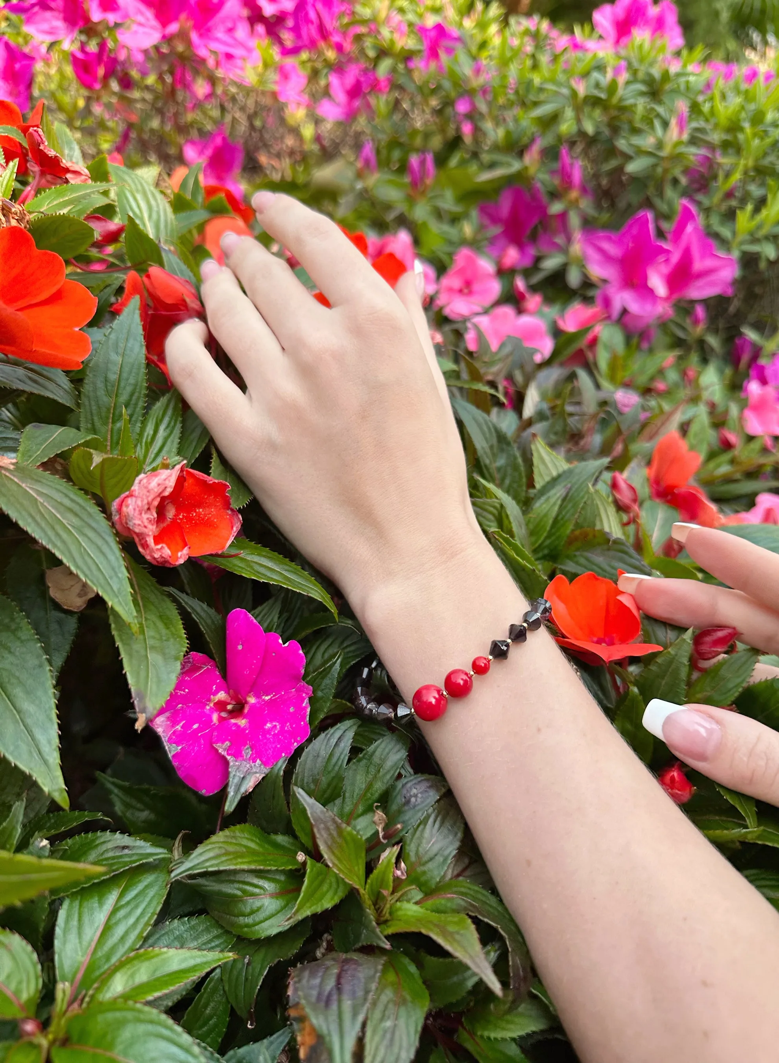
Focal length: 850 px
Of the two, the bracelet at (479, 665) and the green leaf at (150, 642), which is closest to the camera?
green leaf
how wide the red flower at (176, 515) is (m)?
0.041
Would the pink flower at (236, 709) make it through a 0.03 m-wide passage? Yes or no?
no
